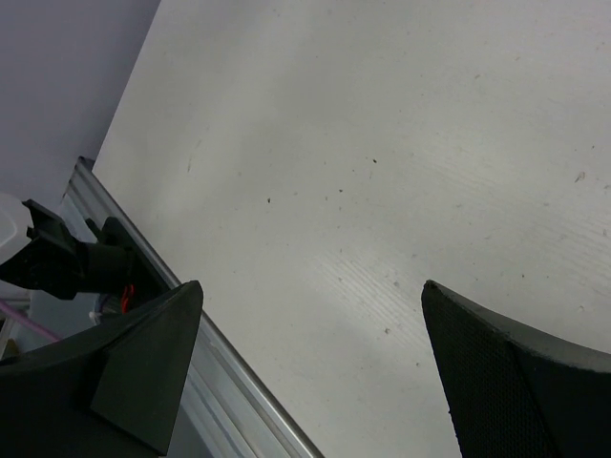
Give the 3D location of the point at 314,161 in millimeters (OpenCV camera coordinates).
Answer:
(1, -68, 348)

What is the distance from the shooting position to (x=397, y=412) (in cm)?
26.8

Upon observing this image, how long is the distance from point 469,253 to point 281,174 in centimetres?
19.5

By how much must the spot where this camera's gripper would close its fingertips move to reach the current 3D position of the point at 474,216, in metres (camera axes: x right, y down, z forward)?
(0.112, -0.031, 0.107)

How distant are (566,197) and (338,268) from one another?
0.552ft

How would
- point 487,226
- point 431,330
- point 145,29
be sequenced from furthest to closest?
point 145,29 → point 487,226 → point 431,330

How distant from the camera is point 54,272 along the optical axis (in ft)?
1.33

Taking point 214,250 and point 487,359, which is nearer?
point 487,359

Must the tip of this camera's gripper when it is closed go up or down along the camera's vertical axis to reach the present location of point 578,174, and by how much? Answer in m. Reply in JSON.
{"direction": "up", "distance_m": 0.055}

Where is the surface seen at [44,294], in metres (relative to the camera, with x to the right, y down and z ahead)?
(-0.493, 0.109, 0.680)

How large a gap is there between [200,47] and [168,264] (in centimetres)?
29.1

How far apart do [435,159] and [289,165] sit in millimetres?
144

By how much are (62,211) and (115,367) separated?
72.6 cm

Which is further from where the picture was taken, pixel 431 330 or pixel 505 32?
pixel 505 32

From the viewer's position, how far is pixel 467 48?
277mm

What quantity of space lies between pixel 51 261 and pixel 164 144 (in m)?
0.21

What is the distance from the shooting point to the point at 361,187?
0.31 meters

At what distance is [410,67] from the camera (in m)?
0.30

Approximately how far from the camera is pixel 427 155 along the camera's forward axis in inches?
11.14

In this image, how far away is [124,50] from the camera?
0.63 m

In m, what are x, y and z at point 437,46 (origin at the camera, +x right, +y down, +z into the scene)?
(0.097, -0.148, 0.291)

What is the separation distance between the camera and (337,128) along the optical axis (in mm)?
338

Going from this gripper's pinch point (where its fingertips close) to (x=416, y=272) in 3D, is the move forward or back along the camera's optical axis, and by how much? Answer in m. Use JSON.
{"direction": "forward", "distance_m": 0.125}

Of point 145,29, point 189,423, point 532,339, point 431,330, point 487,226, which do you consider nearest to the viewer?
point 532,339

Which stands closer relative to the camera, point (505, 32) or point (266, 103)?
point (505, 32)

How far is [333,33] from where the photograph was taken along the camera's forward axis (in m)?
0.36

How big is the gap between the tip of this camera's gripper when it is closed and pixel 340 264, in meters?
0.17
